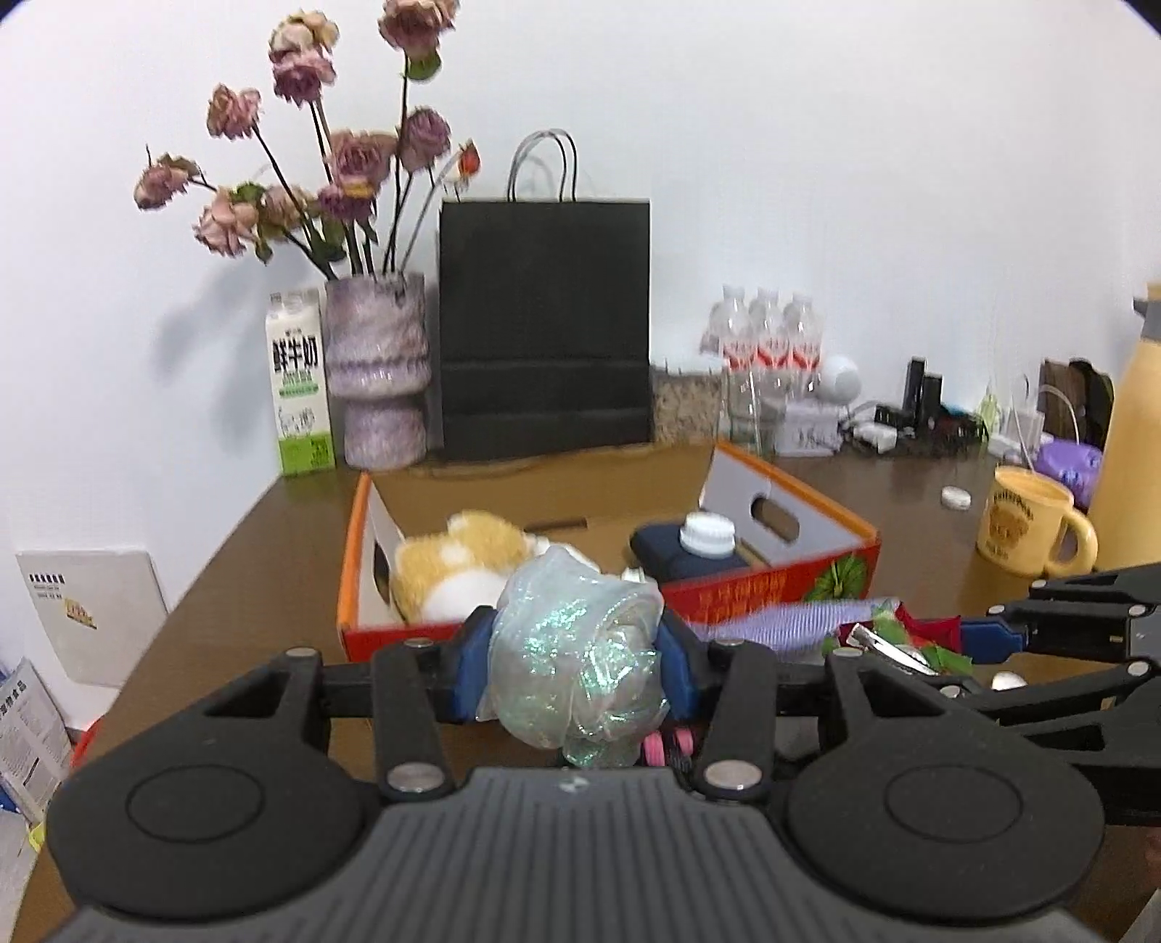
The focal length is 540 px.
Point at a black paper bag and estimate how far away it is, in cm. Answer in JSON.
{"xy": [545, 326], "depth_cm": 62.4}
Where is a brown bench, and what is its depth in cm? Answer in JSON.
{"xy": [906, 500], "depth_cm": 55.9}
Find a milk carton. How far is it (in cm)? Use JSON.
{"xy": [301, 384], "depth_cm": 60.5}
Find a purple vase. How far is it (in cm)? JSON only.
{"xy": [378, 370], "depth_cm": 59.3}
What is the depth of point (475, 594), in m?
0.304
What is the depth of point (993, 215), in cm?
76.6
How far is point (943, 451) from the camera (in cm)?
74.3
